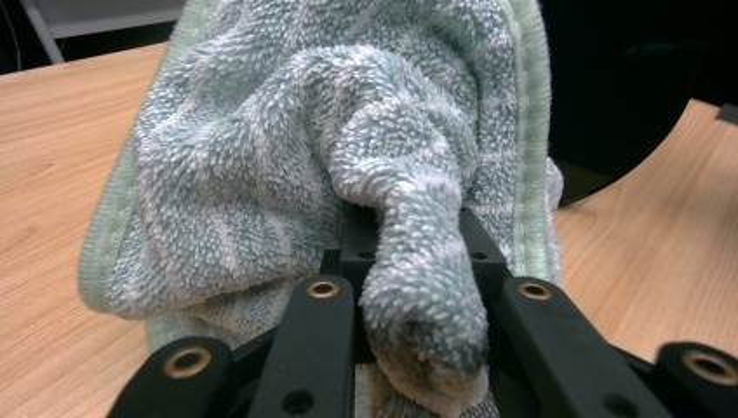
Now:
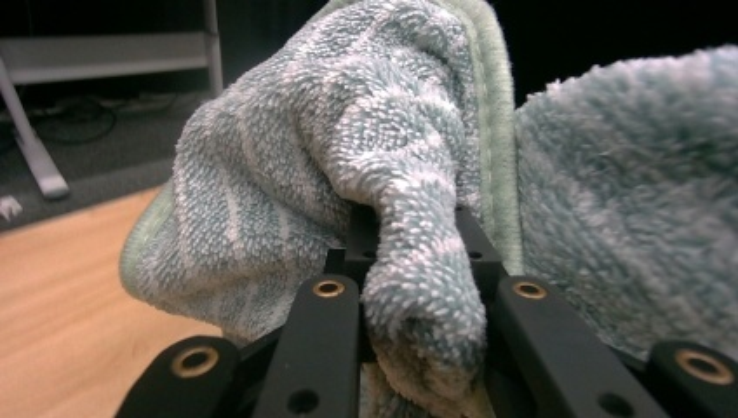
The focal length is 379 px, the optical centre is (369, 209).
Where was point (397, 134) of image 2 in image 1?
moved
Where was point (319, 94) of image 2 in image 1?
moved
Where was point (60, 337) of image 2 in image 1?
[132, 111]
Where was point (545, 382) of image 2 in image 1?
on the gripper
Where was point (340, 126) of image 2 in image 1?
moved
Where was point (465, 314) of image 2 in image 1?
moved
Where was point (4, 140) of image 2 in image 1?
hidden
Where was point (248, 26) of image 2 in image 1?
out of view
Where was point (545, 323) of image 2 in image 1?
on the gripper
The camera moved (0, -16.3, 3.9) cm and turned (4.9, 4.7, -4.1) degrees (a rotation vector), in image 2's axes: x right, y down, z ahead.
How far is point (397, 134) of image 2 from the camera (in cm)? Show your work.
Same point in image 1: it moved, so can't triangulate
Depth by eye ≈ 9.0 cm
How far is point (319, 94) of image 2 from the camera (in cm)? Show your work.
Same point in image 1: it moved, so can't triangulate
Depth by eye ≈ 9.2 cm
